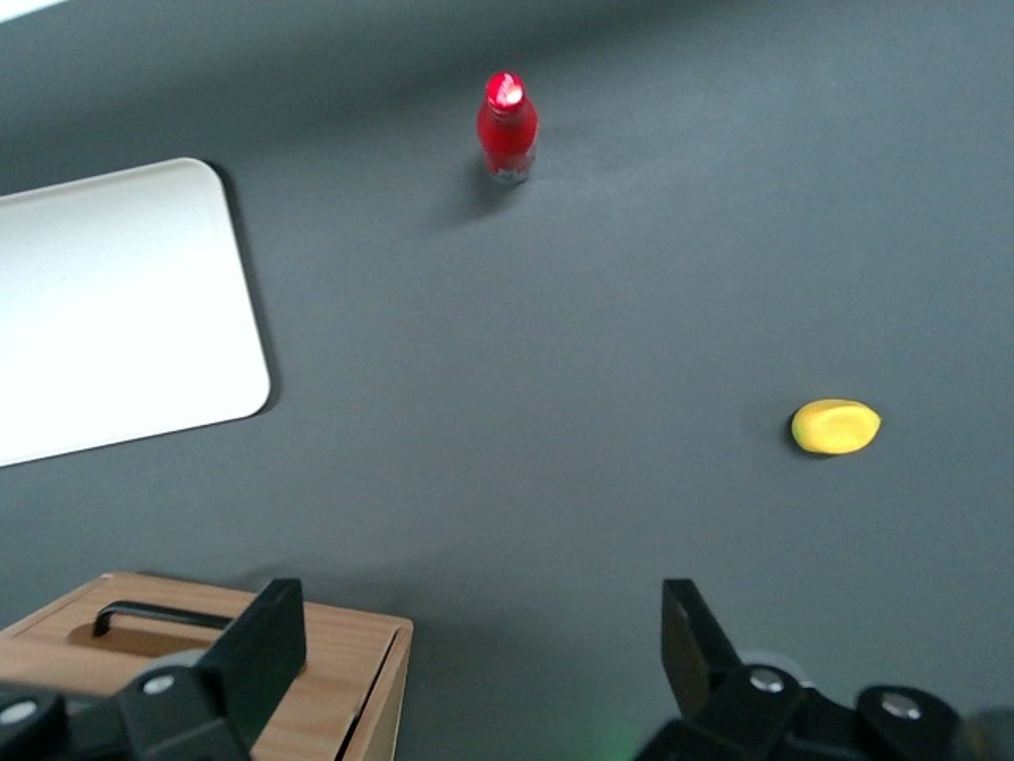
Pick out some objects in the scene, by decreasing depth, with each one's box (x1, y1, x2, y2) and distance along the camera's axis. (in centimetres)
- yellow lemon: [792, 400, 881, 455], 58.8 cm
- wooden box: [0, 574, 412, 761], 48.9 cm
- red bottle: [477, 71, 539, 182], 46.6 cm

